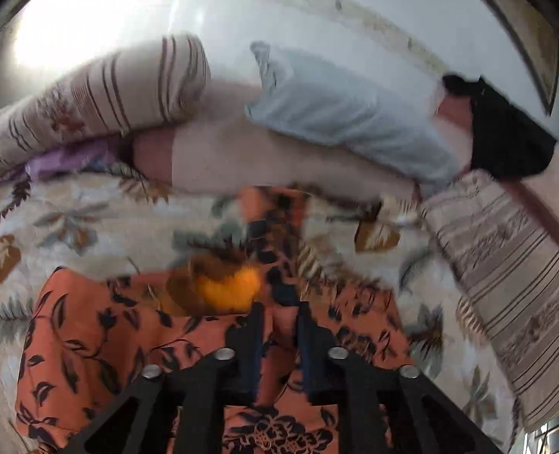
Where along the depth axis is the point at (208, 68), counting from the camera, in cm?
Its depth is about 32.1 centimeters.
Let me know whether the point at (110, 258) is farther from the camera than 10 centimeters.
Yes.
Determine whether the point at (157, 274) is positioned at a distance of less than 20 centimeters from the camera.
No.
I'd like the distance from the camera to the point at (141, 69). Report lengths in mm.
220 millimeters from the camera.
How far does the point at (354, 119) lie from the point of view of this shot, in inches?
Roughly 15.7 inches.
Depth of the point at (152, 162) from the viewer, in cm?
The camera is 41.8 centimeters from the point at (152, 162).
